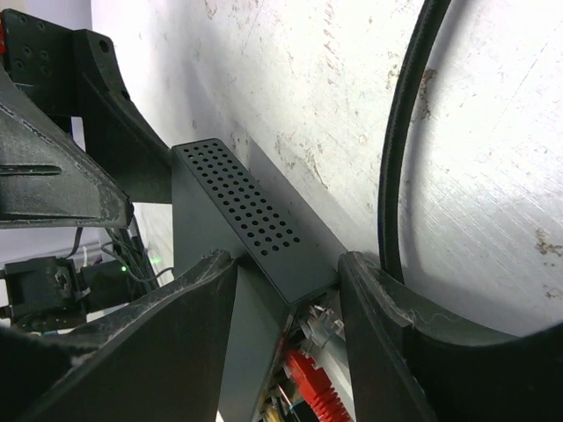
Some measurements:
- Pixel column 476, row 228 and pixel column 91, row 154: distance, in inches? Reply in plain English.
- Around 8.3 in.
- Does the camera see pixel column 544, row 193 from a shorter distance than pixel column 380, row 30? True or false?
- True.
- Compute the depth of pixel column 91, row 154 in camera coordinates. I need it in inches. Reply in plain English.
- Roughly 9.0 in from the viewpoint.
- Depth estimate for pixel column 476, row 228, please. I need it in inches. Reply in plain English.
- 4.2 in from the camera.
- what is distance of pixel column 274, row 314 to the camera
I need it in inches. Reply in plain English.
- Somewhere near 5.5 in.
